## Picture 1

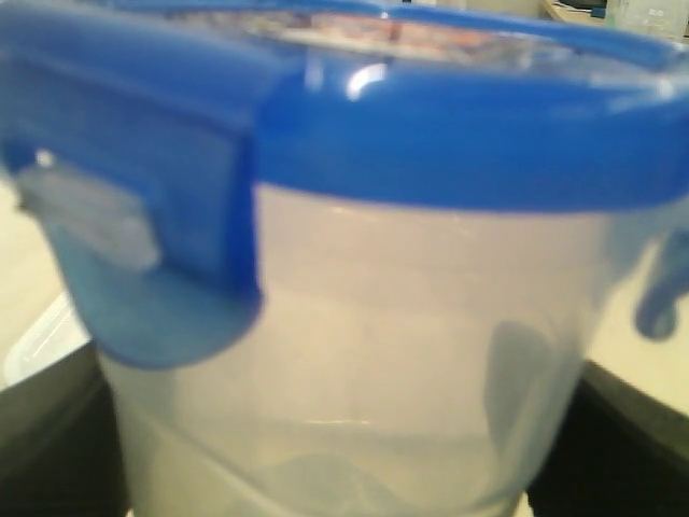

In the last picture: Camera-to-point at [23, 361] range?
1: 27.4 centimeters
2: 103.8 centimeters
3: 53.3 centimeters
1
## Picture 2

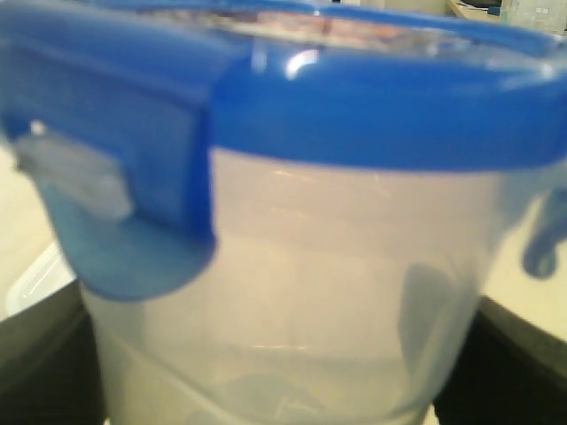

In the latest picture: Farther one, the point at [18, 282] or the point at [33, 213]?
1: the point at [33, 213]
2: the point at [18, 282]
1
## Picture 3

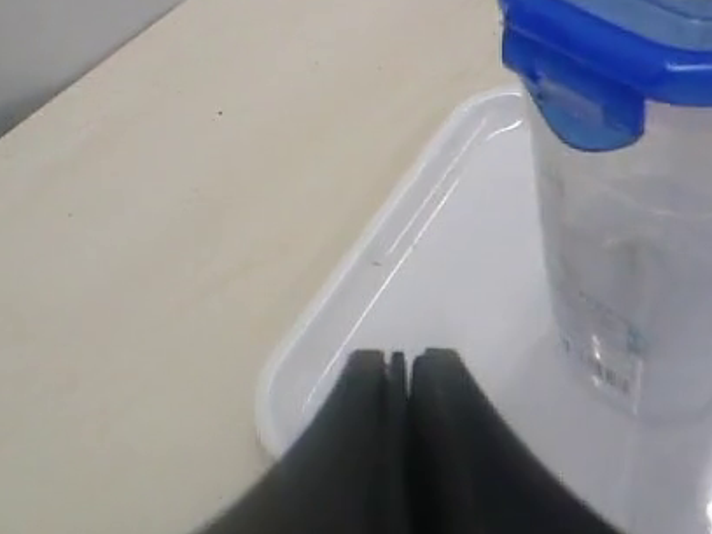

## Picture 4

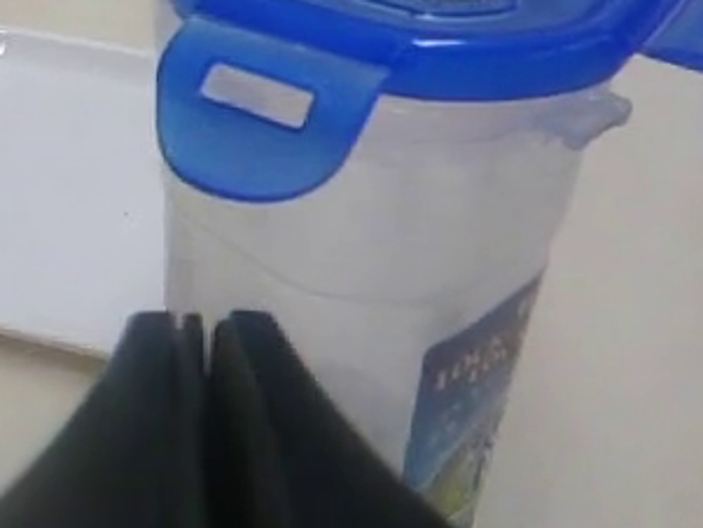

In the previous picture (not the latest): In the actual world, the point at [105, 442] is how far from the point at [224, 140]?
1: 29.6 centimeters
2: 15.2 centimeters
2
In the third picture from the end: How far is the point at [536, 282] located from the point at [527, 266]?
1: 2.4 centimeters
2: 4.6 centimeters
1
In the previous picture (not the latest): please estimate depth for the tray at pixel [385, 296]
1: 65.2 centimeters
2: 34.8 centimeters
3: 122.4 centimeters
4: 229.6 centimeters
2
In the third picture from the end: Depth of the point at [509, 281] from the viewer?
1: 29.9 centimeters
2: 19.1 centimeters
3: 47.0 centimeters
1
